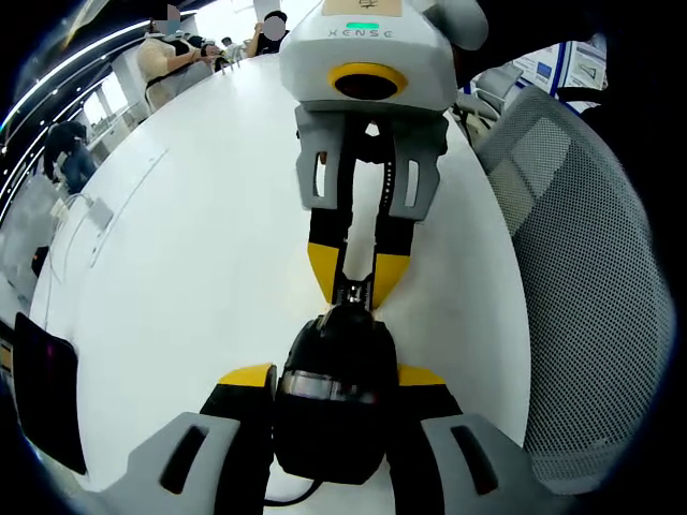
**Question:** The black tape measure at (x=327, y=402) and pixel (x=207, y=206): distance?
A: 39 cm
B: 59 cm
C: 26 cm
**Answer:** C

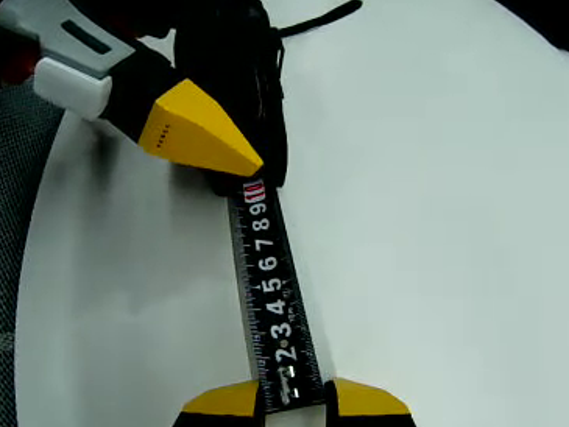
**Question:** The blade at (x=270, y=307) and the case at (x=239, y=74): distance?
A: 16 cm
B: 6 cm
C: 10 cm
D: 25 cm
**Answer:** C

